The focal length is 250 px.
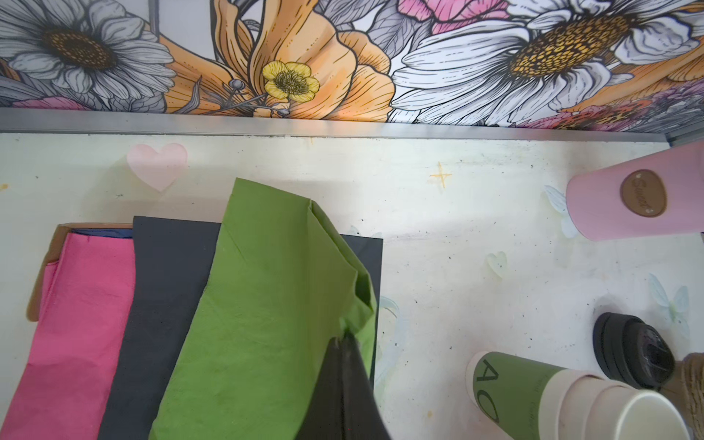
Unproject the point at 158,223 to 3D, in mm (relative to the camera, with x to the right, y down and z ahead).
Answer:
(-138, 9, 185)

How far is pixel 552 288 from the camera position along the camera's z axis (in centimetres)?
35.7

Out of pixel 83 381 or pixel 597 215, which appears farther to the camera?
pixel 597 215

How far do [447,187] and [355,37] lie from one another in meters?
0.214

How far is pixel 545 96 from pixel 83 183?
54.8cm

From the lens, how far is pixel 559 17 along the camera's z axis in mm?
223

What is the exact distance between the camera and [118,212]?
0.230 metres

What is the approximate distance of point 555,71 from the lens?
294mm

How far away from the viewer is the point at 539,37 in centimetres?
24.2

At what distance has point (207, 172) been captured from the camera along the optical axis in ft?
0.852

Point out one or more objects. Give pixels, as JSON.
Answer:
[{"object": "green napkin", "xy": [267, 304]}]

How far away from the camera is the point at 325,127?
324 millimetres

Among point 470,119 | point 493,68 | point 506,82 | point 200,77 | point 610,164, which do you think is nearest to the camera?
point 200,77

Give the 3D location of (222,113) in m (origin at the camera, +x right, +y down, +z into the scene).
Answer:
(-0.144, -0.110, 0.297)

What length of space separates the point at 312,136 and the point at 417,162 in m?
0.144

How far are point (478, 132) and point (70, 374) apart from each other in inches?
20.33

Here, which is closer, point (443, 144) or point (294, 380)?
point (294, 380)

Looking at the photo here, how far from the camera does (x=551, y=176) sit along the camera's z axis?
40.2 cm
